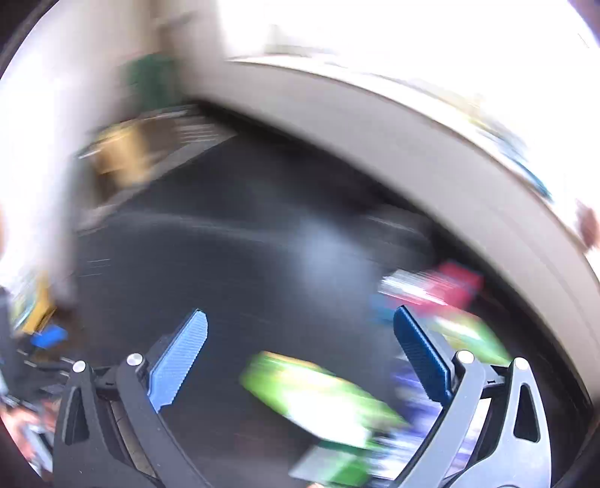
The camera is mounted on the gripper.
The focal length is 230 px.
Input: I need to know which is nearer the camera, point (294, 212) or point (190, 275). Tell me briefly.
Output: Point (190, 275) is closer.
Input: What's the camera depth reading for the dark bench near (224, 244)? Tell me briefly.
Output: Depth: 29.9cm.
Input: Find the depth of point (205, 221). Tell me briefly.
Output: It's 32.1cm away.
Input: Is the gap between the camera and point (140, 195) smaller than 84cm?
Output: yes
